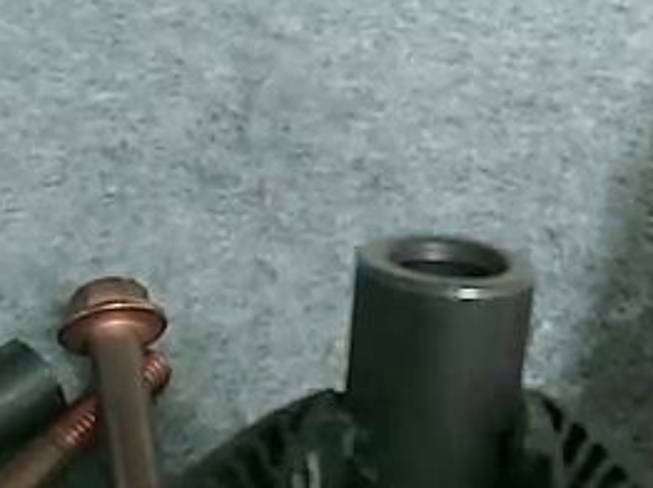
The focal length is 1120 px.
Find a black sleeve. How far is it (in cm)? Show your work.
Location: (434, 397)
Endpoints: (351, 413), (515, 428)
Size in pixels = sqrt((515 - 351)^2 + (428 - 413)^2) = 165 px
Physical size: about 1.8 cm
Distance from the camera = focal length * physical size / size in pixels = 1120 * 1.8 / 165 = 12.2 cm
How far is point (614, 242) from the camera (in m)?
0.282
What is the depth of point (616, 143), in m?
0.310
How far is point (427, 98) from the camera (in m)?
0.310
